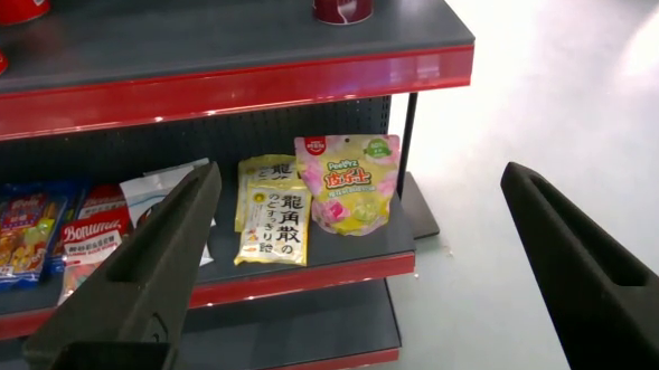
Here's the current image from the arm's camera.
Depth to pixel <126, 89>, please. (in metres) around 0.343 m
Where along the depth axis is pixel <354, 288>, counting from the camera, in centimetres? around 110.5 cm
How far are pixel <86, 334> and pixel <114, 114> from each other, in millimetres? around 345 mm
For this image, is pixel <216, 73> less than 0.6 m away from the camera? yes
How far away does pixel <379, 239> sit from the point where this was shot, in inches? around 29.0 in
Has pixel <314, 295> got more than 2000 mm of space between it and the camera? no
